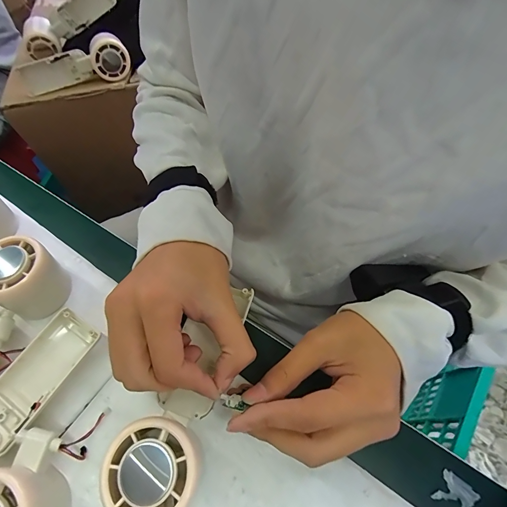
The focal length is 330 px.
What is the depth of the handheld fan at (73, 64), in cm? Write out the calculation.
Edges: (26, 90), (127, 50)
Actual size ~ 17.0 cm
Apparent size = sqrt((127 - 26)**2 + (90 - 50)**2) = 109 px
Depth = focal length * actual size / apparent size = 330 * 17.0 / 109 = 51.5 cm
